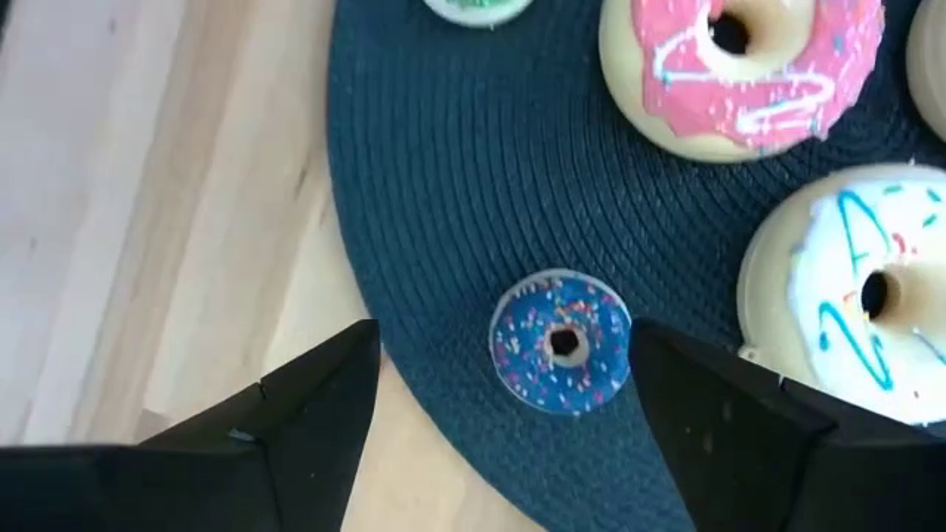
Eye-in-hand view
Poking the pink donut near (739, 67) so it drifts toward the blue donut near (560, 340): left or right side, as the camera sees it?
right
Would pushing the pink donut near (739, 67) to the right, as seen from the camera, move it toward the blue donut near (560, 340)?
no
